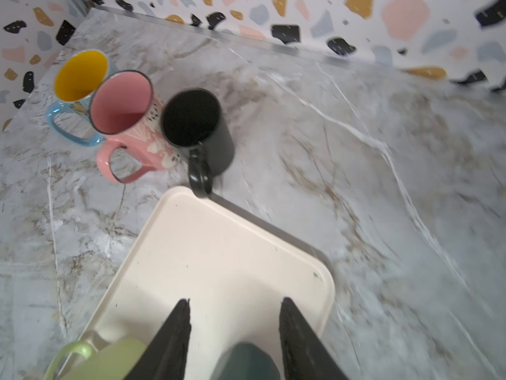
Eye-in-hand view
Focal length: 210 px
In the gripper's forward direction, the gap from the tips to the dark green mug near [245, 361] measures 7.1 cm.
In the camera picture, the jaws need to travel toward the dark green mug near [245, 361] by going down.
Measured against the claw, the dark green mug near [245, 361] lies right.
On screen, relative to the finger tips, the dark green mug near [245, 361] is lower.
